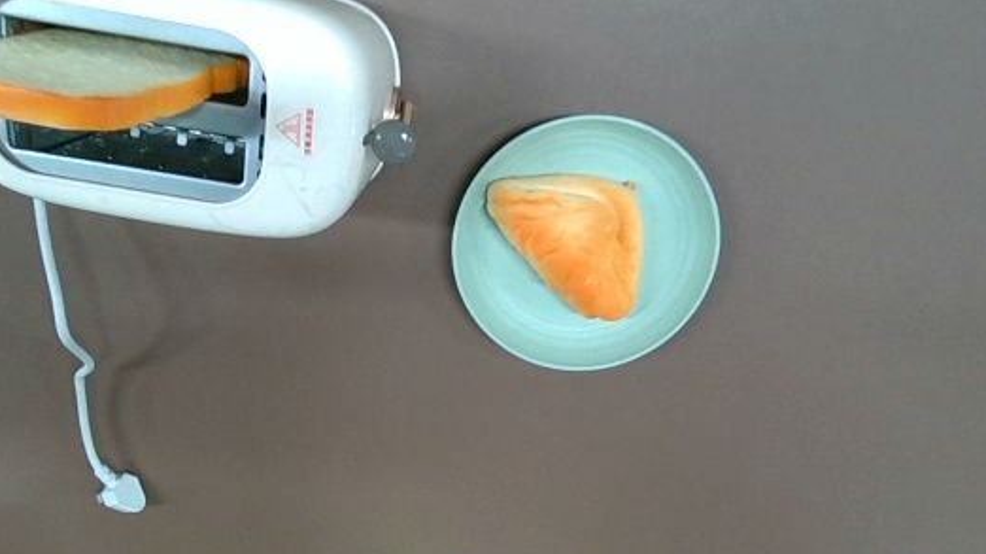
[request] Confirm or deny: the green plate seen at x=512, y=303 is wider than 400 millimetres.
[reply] no
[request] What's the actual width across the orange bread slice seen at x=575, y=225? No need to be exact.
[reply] 95 millimetres
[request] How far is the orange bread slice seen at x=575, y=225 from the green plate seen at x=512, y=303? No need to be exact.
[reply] 92 millimetres
